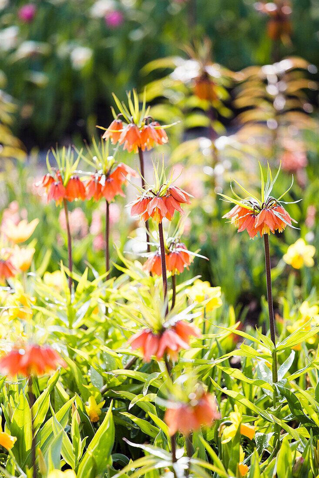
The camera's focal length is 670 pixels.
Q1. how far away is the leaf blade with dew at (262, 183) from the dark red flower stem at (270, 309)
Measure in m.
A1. 0.3

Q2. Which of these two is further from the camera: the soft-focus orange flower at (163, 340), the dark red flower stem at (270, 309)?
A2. dark red flower stem

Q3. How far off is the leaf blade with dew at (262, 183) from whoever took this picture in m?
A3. 1.4

